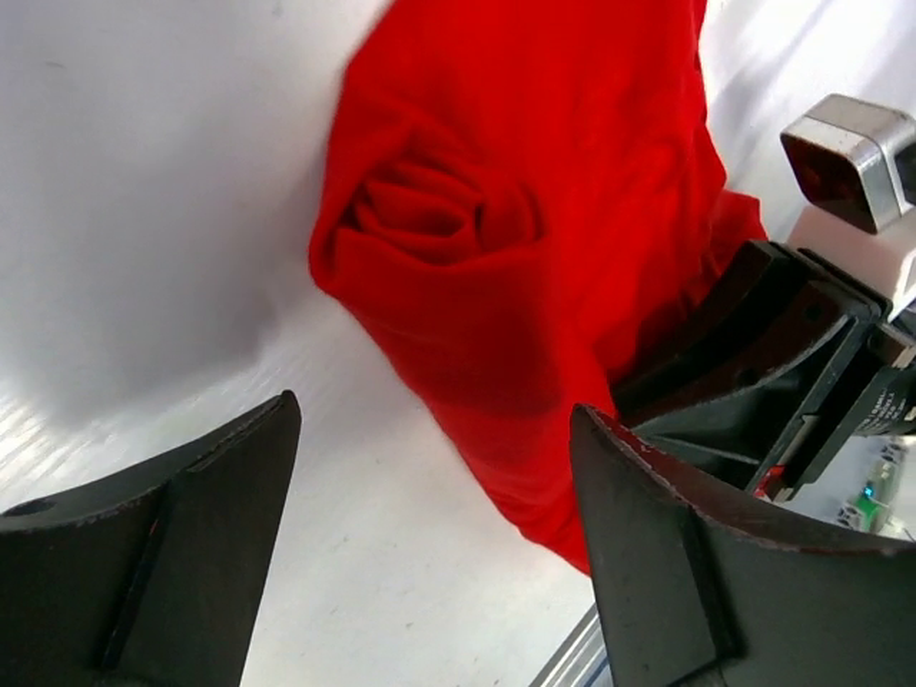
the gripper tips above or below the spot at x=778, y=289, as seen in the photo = below
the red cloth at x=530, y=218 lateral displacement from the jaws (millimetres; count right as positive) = 29
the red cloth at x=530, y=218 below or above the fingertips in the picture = above
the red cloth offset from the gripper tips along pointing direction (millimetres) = 65
